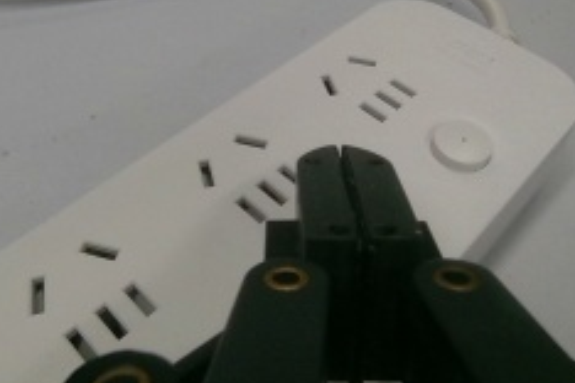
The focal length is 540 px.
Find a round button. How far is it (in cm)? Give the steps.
Location: (463, 141)
Edges: (431, 146), (490, 146)
Span in pixels = 490 - 431 = 59 px
Physical span: about 1.4 cm
Distance = focal length * physical span / span in pixels = 540 * 1.4 / 59 = 12.8 cm
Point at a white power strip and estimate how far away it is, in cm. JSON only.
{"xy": [170, 239], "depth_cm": 11.0}
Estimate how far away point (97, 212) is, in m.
0.113
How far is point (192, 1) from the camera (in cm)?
21.3
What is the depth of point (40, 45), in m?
0.193
